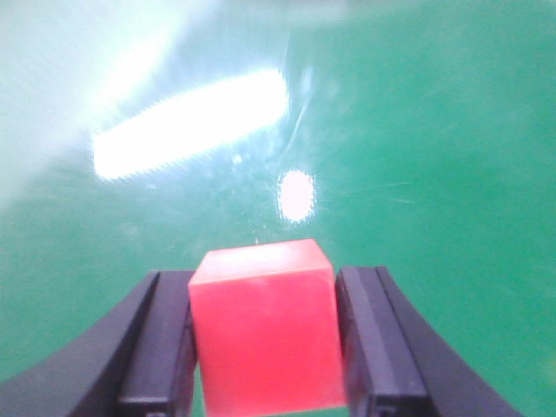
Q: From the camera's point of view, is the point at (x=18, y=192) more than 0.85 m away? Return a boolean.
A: False
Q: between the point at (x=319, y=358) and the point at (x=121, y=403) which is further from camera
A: The point at (x=319, y=358).
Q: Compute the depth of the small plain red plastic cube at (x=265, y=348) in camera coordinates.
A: 0.103 m.
